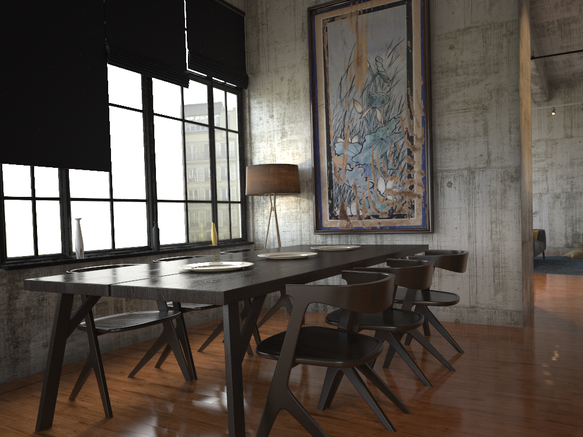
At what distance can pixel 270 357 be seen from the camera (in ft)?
9.13

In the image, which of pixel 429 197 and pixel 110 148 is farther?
pixel 429 197

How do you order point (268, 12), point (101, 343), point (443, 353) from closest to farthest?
1. point (443, 353)
2. point (101, 343)
3. point (268, 12)

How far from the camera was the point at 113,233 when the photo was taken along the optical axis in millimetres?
5477

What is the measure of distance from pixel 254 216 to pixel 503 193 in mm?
3508

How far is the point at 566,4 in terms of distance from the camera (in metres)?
9.67

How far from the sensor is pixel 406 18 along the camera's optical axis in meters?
6.27

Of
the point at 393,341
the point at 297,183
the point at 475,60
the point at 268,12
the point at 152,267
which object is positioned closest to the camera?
the point at 152,267

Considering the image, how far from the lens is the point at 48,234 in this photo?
4.83m

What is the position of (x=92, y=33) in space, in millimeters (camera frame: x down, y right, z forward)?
(-2062, -2041, 5176)

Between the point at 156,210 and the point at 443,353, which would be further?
the point at 156,210

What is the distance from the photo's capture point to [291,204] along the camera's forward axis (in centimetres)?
728

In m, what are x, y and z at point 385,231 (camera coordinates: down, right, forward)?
(-0.04, 1.21, 6.46)

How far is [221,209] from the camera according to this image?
713 cm

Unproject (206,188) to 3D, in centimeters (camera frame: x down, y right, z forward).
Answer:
(-63, -115, 685)

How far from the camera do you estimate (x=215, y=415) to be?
11.4 ft

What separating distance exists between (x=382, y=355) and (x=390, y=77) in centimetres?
354

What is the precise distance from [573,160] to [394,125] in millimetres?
11373

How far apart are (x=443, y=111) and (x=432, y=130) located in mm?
258

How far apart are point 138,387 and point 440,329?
9.36 feet

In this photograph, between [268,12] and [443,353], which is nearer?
[443,353]

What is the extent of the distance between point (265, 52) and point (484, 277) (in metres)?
4.39

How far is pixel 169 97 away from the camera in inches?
246
